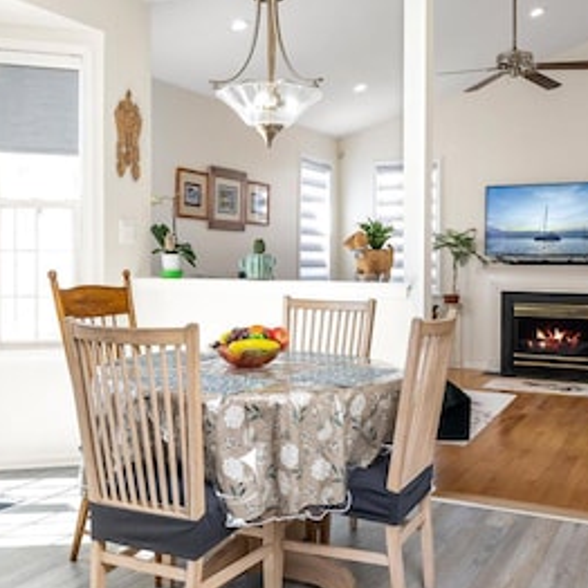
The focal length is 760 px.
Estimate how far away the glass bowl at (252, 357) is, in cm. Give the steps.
Edge pixels: (217, 353), (281, 353)
Real size ~ 22.8 cm
Size in the image = 281 - 217 = 64 px
Distance from the camera = focal length * real size / size in the image = 760 * 22.8 / 64 = 270.8 cm
